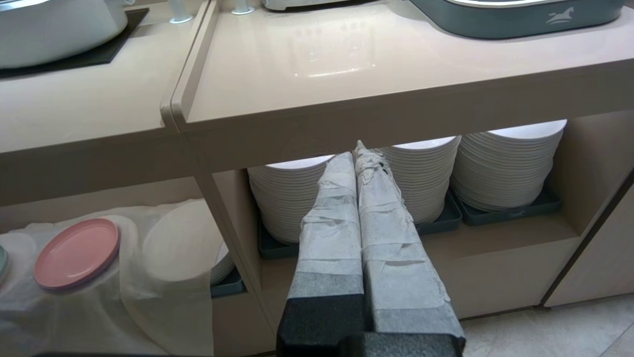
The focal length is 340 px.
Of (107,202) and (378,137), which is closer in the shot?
(378,137)

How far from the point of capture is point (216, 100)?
512 mm

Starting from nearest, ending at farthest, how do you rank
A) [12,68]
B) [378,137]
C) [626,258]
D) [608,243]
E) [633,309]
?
[378,137] < [12,68] < [608,243] < [626,258] < [633,309]

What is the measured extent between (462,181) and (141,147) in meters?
0.73

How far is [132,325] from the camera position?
813 mm

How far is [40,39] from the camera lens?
650 mm

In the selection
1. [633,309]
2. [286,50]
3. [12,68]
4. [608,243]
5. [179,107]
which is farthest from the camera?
[633,309]

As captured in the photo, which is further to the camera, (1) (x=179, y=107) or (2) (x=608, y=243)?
(2) (x=608, y=243)

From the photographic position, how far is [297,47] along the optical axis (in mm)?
632

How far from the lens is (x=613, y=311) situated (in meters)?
1.07

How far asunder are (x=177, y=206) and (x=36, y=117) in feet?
1.58

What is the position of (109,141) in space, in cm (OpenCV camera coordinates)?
(-28.8, -5.2, 47.5)

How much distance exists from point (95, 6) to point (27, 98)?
0.23 meters

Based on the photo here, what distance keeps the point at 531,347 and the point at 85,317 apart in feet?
4.08

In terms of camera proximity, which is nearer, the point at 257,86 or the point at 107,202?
the point at 257,86

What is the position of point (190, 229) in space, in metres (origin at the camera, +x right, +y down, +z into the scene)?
(-0.322, 0.129, 0.872)

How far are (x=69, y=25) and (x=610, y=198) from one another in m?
1.20

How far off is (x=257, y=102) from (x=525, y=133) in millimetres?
593

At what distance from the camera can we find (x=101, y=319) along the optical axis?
794mm

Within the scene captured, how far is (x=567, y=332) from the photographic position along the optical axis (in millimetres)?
1036

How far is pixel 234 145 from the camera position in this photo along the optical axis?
51.1 cm

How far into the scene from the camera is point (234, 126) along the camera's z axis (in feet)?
1.59

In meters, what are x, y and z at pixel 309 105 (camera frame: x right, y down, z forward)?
(-0.010, -0.102, 0.475)
